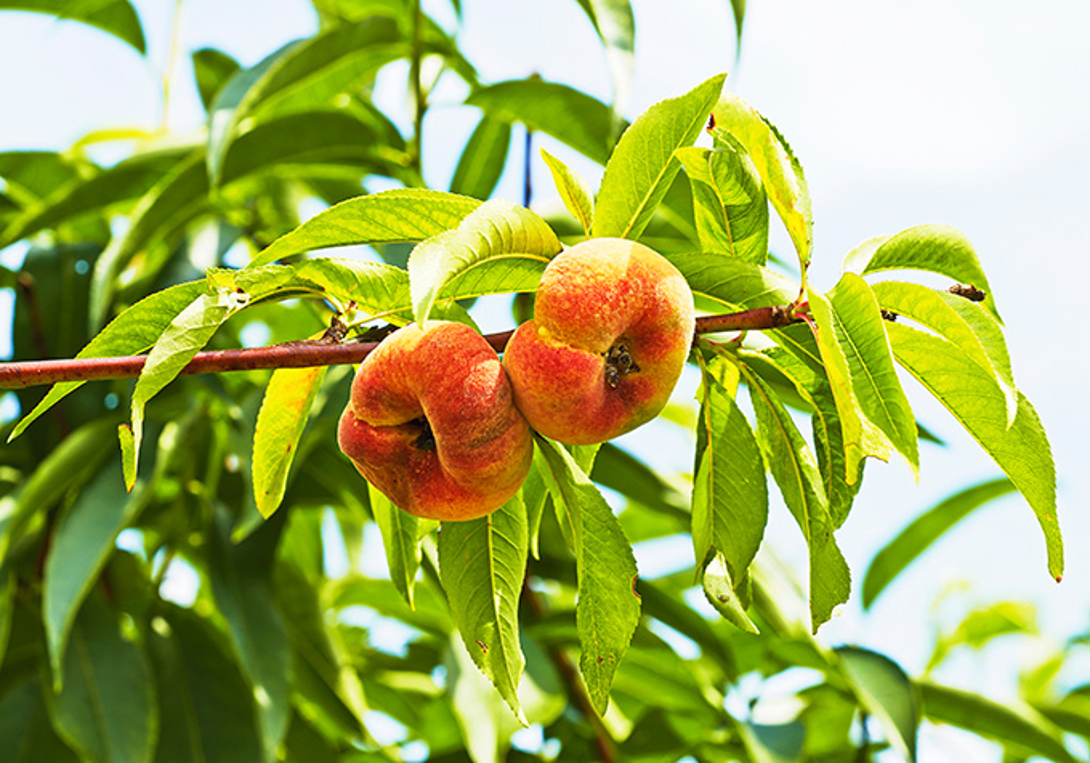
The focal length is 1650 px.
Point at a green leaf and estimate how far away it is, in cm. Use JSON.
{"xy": [597, 573], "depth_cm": 51.7}
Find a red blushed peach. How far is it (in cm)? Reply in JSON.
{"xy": [601, 342], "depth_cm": 46.8}
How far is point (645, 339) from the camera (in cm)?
47.4
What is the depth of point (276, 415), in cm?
53.6
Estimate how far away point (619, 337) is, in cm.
47.9
